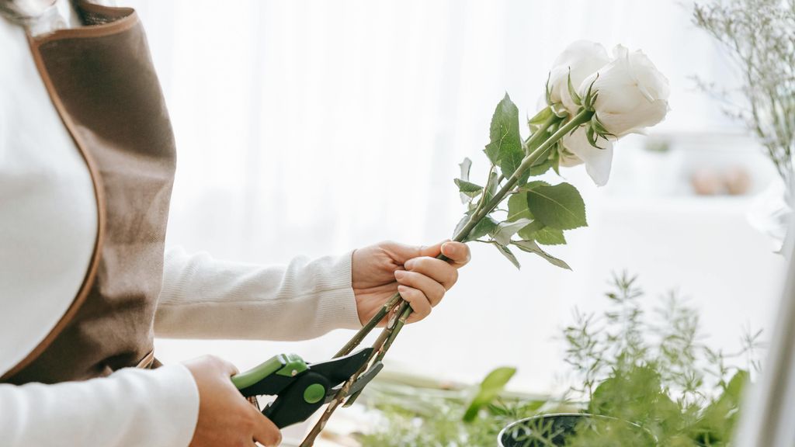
Which one is farther, camera-wise: the point at x=31, y=254 or the rose stem located at x=396, y=296?
the rose stem located at x=396, y=296
What is the depth value of the pruning shears (cm)? Roughly is fine. Spell it out.
one hundred centimetres
what's the real distance the pruning shears located at x=302, y=384 to the rose stem located at x=396, y=296
Measure in cm. Roughly is fine. Spell it out.
seventeen centimetres
